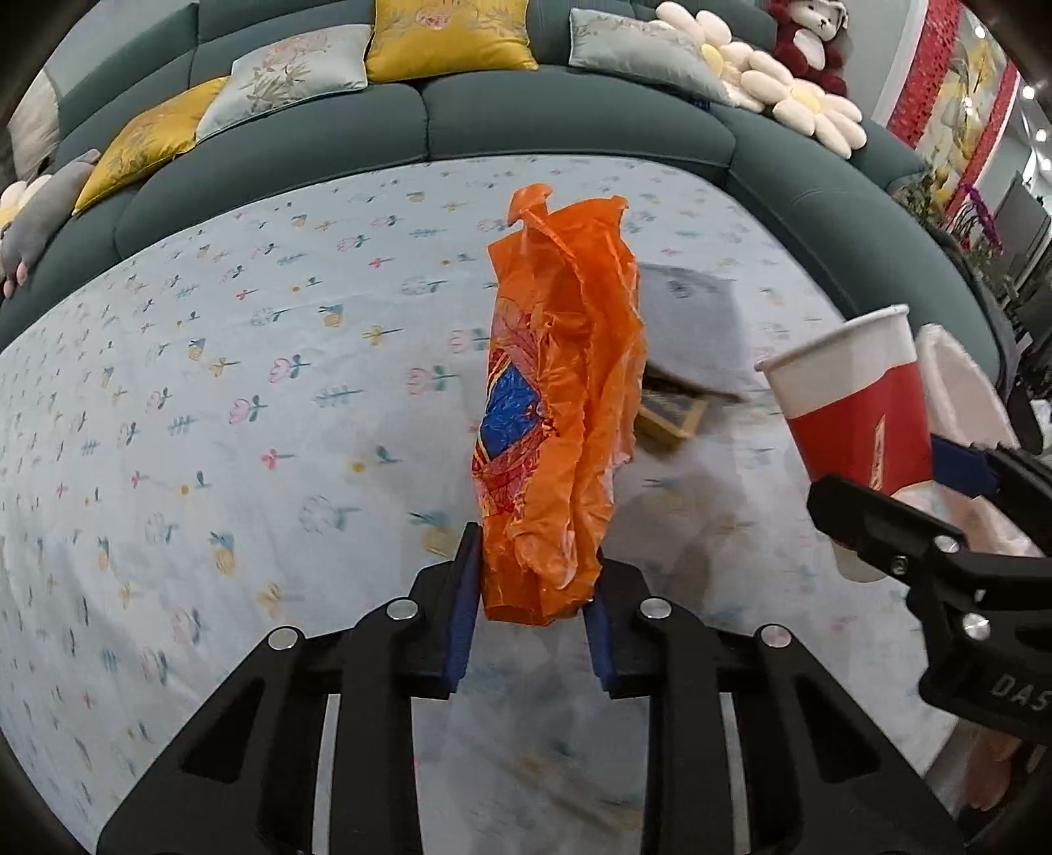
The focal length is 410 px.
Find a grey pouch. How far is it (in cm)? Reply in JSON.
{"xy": [691, 328], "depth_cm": 19.1}
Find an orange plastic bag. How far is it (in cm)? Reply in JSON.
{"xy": [559, 408], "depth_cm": 9.6}
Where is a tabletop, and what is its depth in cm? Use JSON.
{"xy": [196, 428], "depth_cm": 15.8}
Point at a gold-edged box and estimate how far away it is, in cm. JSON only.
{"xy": [670, 410], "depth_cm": 17.3}
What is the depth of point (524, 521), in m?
0.09
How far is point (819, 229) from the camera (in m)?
0.55
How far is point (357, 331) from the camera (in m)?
0.20
